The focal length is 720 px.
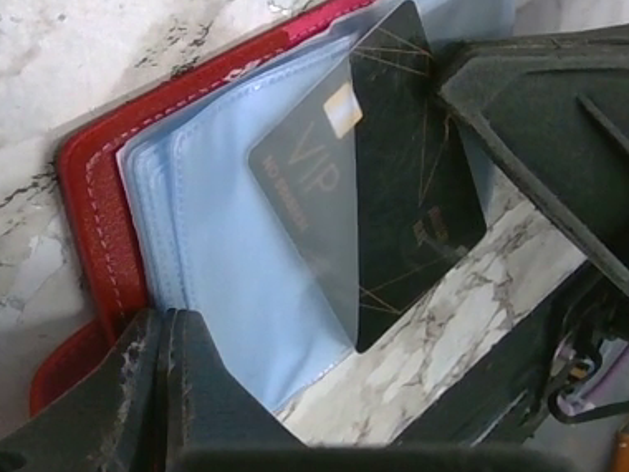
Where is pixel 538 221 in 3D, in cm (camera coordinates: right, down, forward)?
(9.8, -0.7, 34.0)

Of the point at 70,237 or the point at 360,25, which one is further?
the point at 360,25

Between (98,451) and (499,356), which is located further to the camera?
(499,356)

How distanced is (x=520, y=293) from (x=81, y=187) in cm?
27.5

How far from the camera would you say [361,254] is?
18.6 centimetres

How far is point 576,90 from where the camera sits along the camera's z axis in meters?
0.18

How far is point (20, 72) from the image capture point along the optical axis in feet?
0.35

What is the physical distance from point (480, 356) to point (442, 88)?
202 millimetres

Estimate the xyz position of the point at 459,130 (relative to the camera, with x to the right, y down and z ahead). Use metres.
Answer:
(0.037, -0.028, 0.199)

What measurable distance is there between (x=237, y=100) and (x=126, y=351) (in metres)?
0.06

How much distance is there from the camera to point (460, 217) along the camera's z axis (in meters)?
0.21

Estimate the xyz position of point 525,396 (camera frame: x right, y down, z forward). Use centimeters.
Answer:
(11.8, 9.2, 43.4)

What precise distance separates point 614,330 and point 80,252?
16.48 inches

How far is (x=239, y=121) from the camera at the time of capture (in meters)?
0.14

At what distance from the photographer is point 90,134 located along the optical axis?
12.0cm

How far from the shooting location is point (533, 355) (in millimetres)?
421

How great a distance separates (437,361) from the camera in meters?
0.31

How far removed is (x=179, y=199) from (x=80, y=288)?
0.03 meters

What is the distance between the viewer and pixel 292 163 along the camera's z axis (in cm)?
15.6

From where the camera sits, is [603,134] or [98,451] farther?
[603,134]

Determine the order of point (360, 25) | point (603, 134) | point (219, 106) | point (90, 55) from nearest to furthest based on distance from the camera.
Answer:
1. point (90, 55)
2. point (219, 106)
3. point (360, 25)
4. point (603, 134)

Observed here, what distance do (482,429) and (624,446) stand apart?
1.603 ft

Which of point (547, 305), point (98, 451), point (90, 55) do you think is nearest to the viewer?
point (98, 451)
